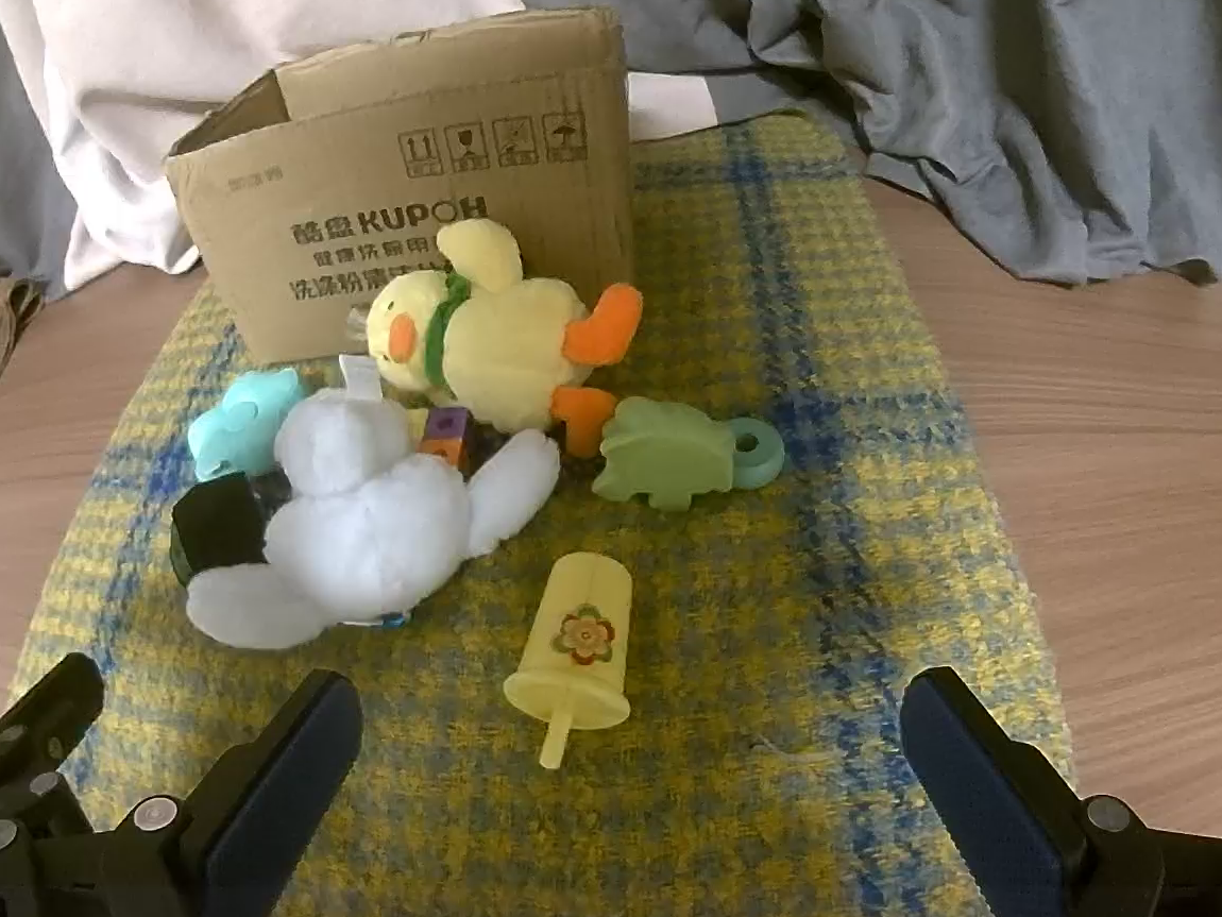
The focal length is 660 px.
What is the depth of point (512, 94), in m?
0.23
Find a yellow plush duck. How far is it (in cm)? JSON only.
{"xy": [492, 338], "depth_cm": 27.1}
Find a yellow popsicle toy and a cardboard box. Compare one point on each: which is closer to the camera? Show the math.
Yellow popsicle toy: at (569, 683), depth ≈ 20.5 cm
Cardboard box: at (321, 184), depth ≈ 26.0 cm
Depths: 20.5 < 26.0
Answer: yellow popsicle toy
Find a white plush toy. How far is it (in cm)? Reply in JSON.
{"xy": [380, 520], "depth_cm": 22.4}
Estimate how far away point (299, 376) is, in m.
0.32
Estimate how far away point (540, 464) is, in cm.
26.6
